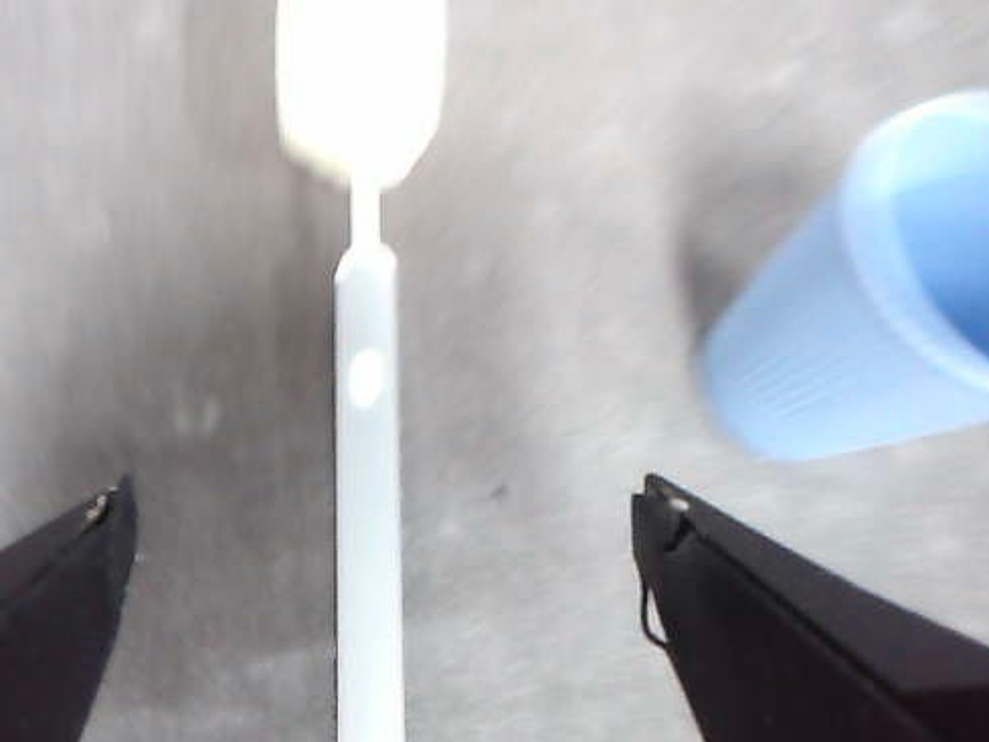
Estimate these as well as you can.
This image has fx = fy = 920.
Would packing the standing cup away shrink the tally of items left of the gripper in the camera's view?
no
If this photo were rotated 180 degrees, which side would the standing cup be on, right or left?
left
